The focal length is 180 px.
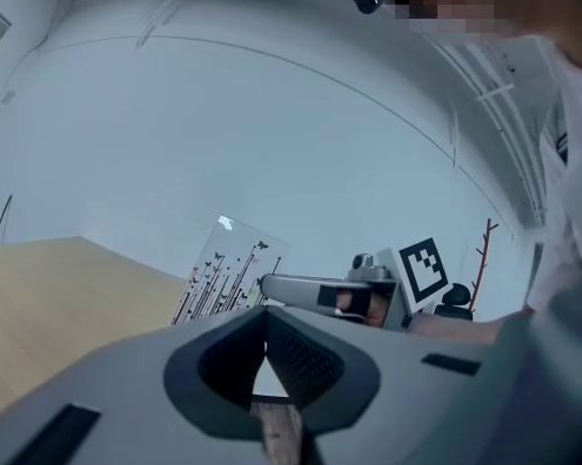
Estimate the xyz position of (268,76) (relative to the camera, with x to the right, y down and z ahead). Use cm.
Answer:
(-9.1, -83.3, 74.3)

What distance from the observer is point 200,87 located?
657 millimetres

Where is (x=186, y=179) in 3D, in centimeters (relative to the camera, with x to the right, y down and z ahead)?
(-47.7, -24.5, 70.1)

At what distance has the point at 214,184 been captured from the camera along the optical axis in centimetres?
74.0

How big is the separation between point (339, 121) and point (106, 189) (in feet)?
4.232

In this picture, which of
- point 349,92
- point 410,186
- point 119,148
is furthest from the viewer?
point 410,186

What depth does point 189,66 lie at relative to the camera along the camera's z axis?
61.8 centimetres

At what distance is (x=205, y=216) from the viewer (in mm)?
745

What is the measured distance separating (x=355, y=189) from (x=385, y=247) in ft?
1.255

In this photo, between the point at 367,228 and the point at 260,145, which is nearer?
the point at 260,145

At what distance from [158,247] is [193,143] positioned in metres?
0.528

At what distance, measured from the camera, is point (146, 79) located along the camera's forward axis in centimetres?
55.7

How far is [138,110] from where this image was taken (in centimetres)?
57.9

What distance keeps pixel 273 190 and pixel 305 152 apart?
25.8cm

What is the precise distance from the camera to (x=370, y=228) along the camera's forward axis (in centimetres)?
97.2

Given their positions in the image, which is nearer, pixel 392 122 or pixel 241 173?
pixel 241 173

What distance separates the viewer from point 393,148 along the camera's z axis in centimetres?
97.7
